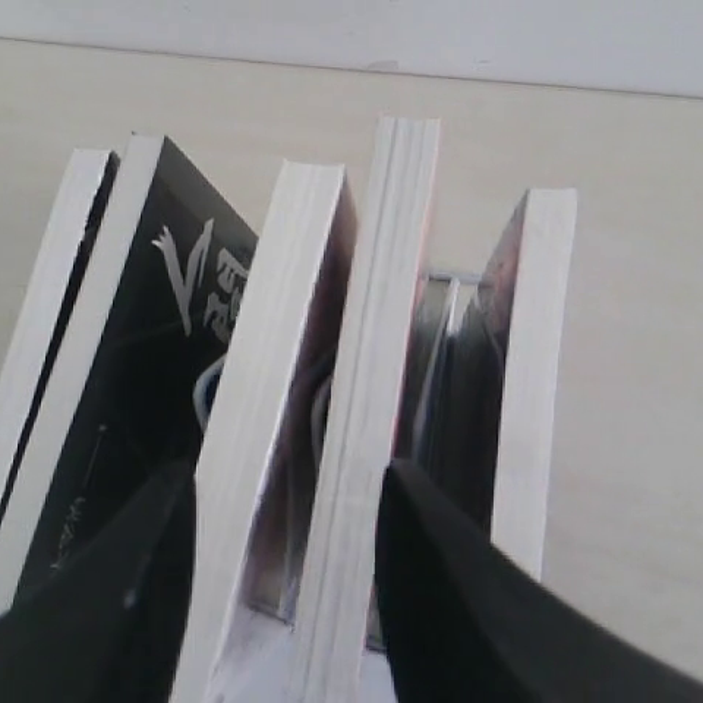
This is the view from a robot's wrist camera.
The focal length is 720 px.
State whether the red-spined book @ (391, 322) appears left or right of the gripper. right
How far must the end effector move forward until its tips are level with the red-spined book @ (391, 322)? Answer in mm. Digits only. 64
